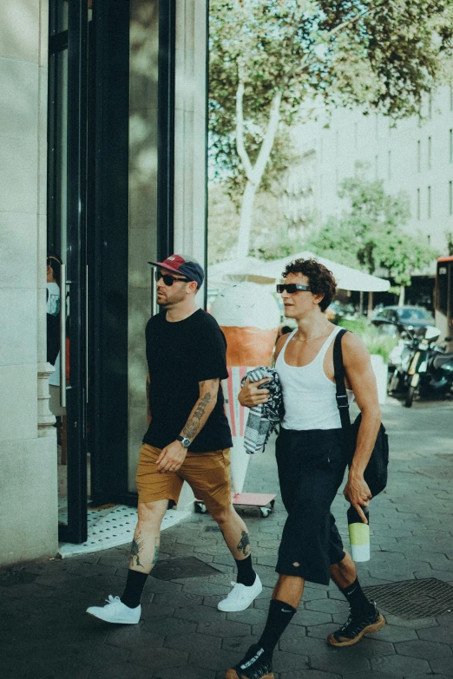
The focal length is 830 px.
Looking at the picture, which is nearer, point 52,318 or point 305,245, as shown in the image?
point 52,318

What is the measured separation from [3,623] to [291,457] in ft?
5.69

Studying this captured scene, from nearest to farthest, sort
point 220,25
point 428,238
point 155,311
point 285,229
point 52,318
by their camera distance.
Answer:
point 52,318 → point 155,311 → point 220,25 → point 428,238 → point 285,229

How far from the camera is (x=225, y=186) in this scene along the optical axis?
25875 millimetres

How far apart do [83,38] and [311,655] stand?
398 centimetres

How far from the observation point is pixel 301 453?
12.0ft

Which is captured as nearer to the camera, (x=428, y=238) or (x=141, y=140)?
(x=141, y=140)

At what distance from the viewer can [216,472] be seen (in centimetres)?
422

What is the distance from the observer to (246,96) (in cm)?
2033

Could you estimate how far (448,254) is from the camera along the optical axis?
42.8 metres

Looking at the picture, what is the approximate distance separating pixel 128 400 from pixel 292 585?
3528 millimetres

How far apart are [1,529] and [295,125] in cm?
1757

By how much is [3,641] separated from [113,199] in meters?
3.86

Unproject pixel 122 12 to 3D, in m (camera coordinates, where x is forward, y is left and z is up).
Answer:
(6.76, 0.85, 2.67)

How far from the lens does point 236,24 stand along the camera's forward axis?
17812mm

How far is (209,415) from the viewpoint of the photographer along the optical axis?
4164 millimetres

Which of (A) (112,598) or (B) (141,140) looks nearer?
(A) (112,598)

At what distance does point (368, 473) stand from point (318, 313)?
2.46 feet

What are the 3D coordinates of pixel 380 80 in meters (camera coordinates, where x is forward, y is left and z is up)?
(18.81, -3.50, 5.89)

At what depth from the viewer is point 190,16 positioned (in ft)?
21.3

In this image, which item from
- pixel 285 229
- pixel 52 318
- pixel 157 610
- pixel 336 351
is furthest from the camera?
pixel 285 229

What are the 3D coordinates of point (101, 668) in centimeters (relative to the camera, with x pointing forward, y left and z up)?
(362, 55, -144)

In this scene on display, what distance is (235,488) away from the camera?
21.6 feet
